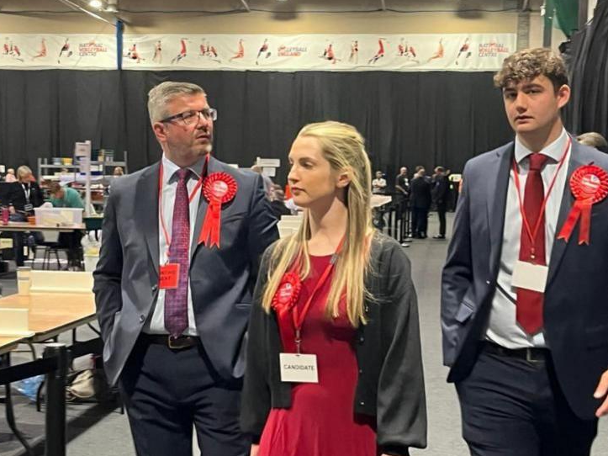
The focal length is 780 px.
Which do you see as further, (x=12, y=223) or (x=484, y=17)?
(x=484, y=17)

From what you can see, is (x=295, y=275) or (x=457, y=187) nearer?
(x=295, y=275)

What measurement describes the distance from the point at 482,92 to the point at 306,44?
184 inches

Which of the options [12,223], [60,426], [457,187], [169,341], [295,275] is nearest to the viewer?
[295,275]

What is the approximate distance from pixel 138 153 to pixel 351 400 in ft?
68.1

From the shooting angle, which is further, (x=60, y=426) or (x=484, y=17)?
(x=484, y=17)

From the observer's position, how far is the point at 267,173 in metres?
16.0

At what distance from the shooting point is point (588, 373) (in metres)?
1.83

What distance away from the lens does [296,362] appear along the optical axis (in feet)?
5.44

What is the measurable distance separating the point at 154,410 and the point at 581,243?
1.15 metres

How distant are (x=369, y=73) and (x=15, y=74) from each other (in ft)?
31.2

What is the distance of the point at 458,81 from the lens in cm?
1963

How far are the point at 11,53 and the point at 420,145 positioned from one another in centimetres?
1123

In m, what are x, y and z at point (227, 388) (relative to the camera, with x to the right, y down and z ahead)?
(-0.20, 0.41, 2.01)

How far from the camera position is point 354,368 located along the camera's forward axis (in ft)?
5.42

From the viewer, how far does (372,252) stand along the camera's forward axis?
1.69 m

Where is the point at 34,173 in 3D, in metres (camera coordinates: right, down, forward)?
(-7.36, -1.49, 21.82)

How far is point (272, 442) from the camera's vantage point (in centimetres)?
168

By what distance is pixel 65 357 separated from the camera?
2.81 m

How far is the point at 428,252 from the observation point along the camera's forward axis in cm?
1339

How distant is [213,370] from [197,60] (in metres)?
19.4

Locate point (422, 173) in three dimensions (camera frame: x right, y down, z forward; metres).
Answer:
(2.45, -1.12, 16.10)

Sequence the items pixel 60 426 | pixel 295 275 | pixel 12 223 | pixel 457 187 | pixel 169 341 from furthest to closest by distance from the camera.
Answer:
pixel 457 187, pixel 12 223, pixel 60 426, pixel 169 341, pixel 295 275
